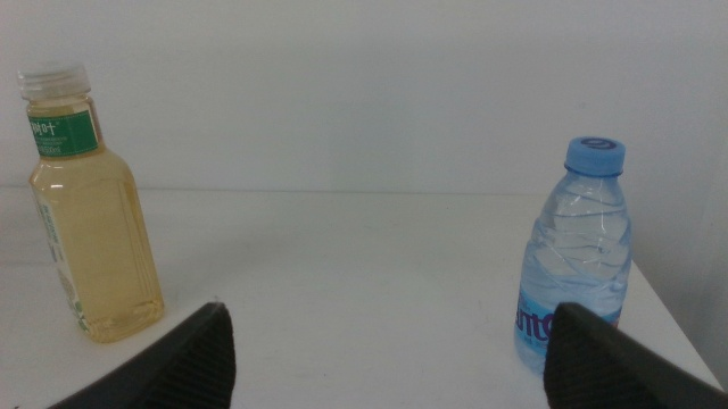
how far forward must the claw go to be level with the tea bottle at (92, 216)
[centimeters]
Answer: 22.8
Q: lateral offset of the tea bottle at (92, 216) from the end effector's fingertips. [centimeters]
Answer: 19.3 left
